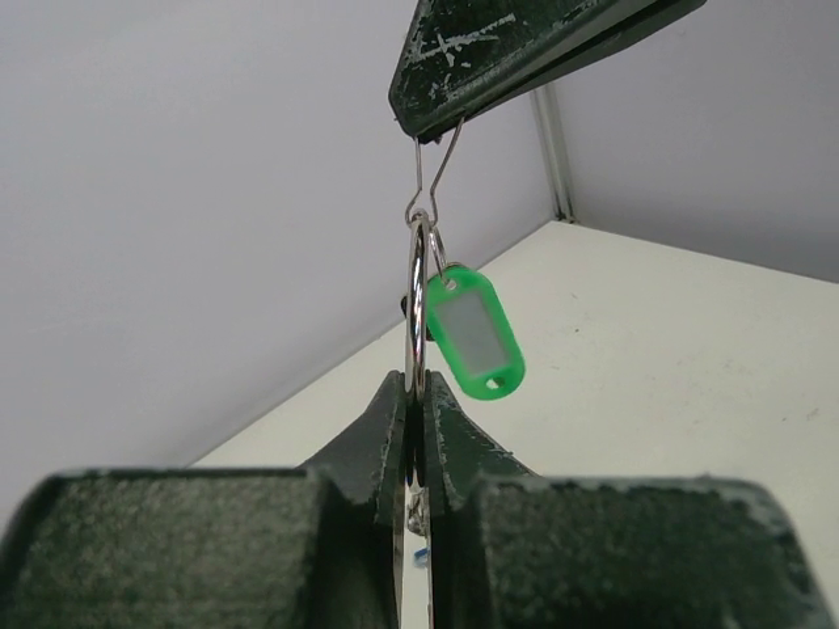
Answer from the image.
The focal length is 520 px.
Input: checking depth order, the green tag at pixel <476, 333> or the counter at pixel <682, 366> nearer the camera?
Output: The green tag.
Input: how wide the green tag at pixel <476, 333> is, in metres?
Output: 0.023 metres.
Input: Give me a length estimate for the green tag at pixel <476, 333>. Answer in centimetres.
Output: 4.5 centimetres.
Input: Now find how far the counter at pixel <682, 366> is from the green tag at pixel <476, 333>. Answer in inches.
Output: 19.9 inches.
